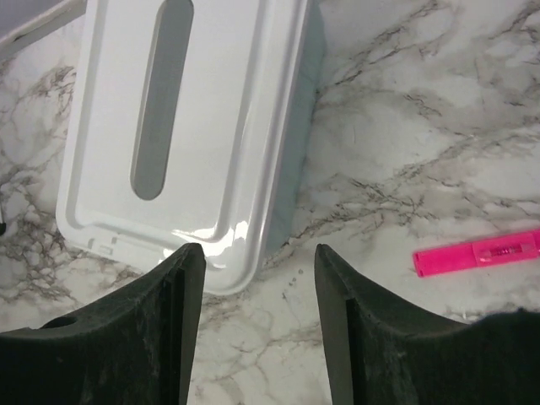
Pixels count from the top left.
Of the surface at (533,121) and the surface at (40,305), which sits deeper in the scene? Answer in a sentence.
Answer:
The surface at (40,305) is farther.
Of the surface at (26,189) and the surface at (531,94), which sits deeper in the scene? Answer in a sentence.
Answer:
The surface at (26,189) is farther.
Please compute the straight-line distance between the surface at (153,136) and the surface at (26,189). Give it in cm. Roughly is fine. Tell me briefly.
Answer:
About 42 centimeters apart.
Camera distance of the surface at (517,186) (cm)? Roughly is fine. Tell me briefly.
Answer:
Around 34 centimeters.
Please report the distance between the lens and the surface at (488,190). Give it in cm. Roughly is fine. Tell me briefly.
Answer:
Maybe 35 centimeters.
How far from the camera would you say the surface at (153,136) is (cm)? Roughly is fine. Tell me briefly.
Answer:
Looks like 30 centimeters.
